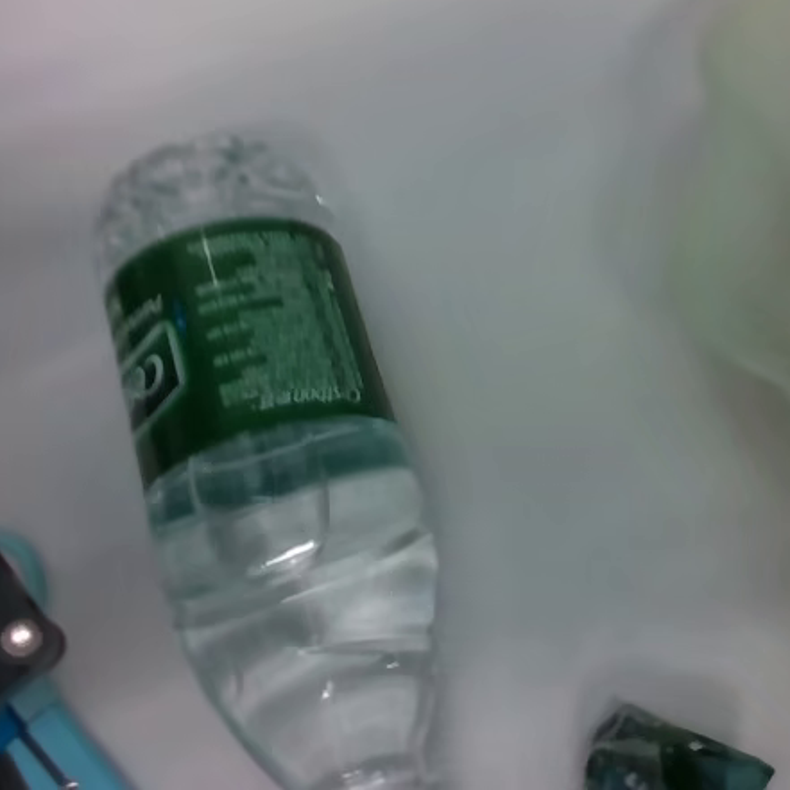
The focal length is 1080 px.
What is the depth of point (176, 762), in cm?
26.0
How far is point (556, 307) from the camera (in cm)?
30.2
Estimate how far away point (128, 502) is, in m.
0.286
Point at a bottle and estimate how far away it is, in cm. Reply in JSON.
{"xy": [269, 488], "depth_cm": 22.6}
